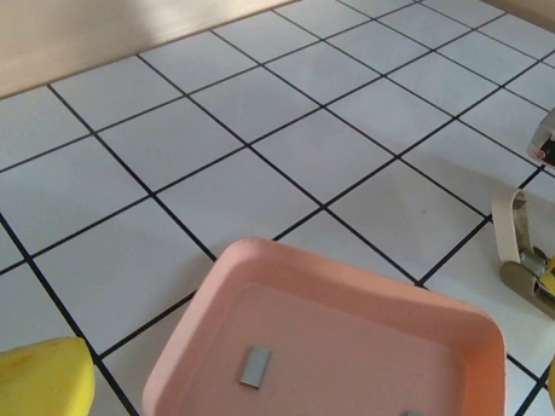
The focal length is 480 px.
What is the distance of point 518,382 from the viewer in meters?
0.30

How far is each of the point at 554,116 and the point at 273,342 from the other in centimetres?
21.8

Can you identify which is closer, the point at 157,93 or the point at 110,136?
the point at 110,136

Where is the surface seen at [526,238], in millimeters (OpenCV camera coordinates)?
(184, 23, 340)

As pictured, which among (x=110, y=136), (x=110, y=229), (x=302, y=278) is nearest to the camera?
(x=302, y=278)

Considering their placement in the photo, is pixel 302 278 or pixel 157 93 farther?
pixel 157 93

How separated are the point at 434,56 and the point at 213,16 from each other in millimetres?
279

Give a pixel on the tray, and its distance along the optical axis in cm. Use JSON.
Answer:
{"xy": [329, 275], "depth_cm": 31.7}

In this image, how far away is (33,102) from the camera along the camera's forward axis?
47.7 centimetres

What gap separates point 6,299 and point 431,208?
325 millimetres

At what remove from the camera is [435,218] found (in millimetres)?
395

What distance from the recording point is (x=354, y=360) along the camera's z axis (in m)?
0.31

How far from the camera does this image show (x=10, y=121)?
1.495ft

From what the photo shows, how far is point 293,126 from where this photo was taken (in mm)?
470

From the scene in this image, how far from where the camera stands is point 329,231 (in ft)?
1.25

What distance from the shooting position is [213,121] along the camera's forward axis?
0.47 metres

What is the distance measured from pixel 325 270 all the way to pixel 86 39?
1.200 ft

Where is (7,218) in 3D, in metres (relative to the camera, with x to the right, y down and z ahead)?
(-0.205, 0.007, 0.380)
